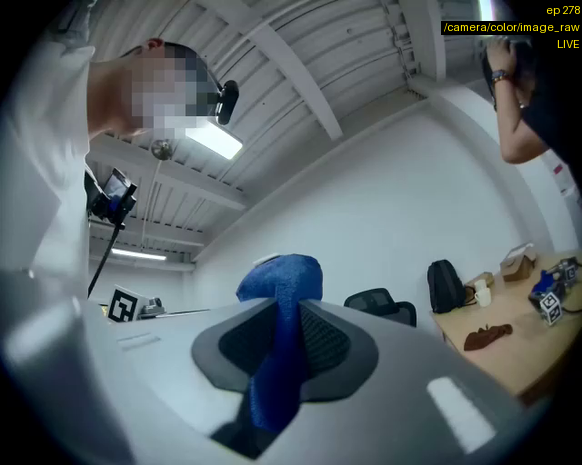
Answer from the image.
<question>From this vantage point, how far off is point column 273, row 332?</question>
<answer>About 0.094 meters.</answer>
